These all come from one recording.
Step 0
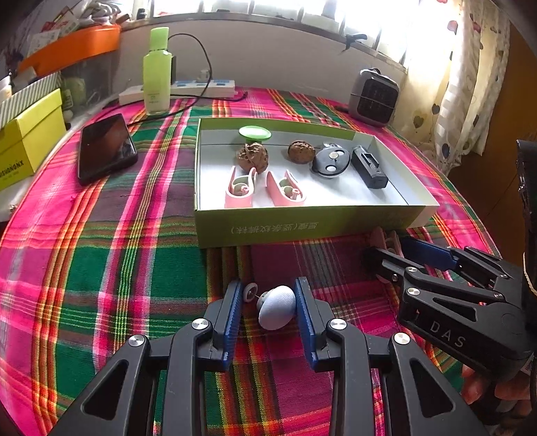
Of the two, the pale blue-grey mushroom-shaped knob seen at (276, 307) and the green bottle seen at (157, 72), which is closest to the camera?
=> The pale blue-grey mushroom-shaped knob
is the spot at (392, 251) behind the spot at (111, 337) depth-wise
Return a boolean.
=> True
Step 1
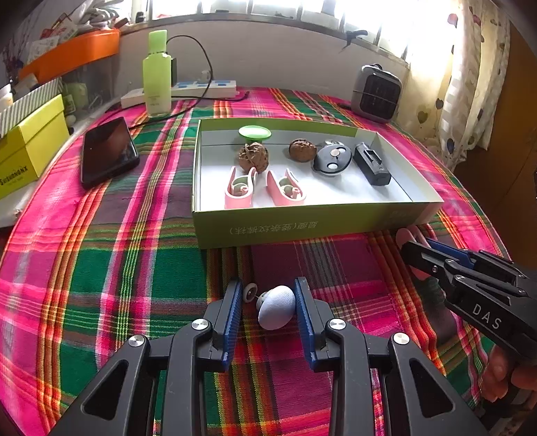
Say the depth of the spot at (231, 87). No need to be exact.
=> 37 centimeters
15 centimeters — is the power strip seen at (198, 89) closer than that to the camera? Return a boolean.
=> False
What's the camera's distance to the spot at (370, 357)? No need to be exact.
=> 6 centimeters
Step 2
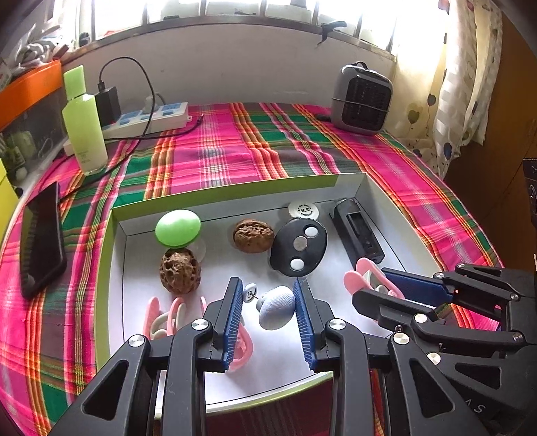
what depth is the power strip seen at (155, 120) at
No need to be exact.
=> 28 centimeters
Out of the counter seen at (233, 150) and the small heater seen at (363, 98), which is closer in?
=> The counter
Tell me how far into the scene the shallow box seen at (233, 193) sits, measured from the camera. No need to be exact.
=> 17 centimeters
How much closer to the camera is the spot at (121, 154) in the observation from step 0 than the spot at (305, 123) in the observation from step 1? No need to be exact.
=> 5 centimeters
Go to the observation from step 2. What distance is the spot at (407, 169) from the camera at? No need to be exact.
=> 31 centimeters
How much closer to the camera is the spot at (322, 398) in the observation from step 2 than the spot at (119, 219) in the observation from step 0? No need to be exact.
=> 5 centimeters
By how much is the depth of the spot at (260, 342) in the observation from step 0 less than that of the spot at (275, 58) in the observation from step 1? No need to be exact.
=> 38 centimeters
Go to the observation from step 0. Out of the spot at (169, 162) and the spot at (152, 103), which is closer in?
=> The spot at (169, 162)
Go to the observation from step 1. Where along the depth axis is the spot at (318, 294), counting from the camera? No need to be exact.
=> 13 centimeters
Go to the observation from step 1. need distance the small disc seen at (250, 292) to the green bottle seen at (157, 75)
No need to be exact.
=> 34 centimeters
